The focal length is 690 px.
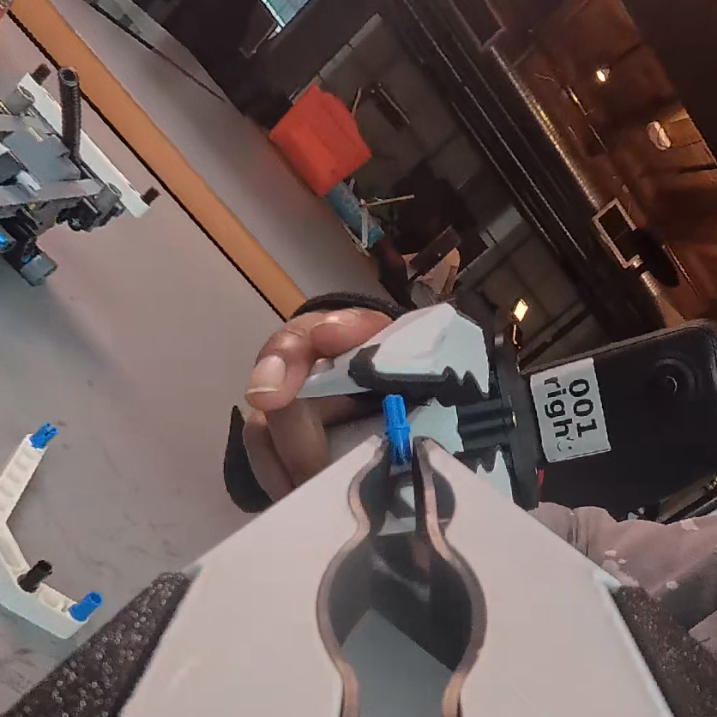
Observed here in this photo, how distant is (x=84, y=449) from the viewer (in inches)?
10.88

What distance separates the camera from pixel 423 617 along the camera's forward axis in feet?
1.29

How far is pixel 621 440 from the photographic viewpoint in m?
0.28

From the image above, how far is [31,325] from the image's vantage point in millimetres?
319

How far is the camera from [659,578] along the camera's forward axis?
16.33 inches

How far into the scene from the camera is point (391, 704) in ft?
1.02

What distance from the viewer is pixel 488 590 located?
0.289 feet

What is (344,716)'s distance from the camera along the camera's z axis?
0.07m

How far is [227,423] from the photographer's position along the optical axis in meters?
0.42
